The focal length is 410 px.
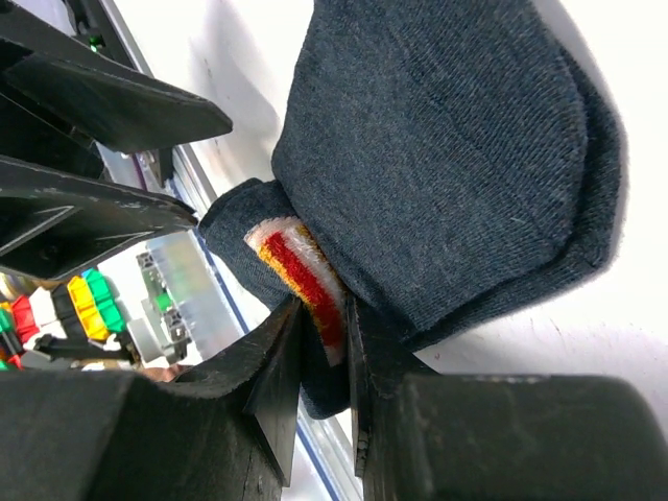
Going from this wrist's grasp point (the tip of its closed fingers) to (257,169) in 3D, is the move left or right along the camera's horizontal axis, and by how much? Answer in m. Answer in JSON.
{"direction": "left", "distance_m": 0.034}

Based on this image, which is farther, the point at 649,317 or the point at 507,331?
the point at 507,331

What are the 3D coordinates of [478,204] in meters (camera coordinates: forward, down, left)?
(0.079, -0.009, -0.026)

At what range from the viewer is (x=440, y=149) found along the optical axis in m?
0.082

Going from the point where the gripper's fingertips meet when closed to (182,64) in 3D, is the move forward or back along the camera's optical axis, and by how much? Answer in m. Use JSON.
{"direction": "forward", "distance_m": 0.068}

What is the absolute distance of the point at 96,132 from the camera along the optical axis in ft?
0.548

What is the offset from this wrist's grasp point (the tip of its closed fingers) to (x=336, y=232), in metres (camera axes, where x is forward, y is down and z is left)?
(-0.027, -0.023, -0.004)

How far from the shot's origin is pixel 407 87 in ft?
0.273

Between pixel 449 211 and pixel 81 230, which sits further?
pixel 81 230

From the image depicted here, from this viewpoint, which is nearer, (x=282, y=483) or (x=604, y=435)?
(x=604, y=435)

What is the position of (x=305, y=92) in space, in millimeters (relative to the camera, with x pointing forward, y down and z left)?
(111, -43, 10)

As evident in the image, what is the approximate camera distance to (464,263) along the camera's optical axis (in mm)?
87

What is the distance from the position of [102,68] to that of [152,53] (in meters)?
0.147

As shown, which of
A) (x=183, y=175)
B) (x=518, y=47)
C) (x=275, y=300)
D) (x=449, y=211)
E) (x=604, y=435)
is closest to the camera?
(x=604, y=435)

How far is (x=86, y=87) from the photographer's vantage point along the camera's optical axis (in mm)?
140

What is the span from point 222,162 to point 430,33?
171 millimetres

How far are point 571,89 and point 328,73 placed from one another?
5.9cm

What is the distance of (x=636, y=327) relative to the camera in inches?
2.78

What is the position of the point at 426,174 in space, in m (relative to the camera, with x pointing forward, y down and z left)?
(0.087, -0.016, -0.018)

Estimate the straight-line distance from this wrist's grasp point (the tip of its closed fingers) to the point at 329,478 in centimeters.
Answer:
19.4

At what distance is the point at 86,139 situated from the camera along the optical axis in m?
0.181

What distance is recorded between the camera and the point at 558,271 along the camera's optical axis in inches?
2.99

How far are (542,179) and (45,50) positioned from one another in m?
0.155

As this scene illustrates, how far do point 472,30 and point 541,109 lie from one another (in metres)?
0.018

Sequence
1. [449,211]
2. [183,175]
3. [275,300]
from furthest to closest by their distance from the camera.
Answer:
[183,175]
[275,300]
[449,211]

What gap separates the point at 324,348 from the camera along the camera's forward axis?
130 millimetres

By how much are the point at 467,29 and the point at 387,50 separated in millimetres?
19
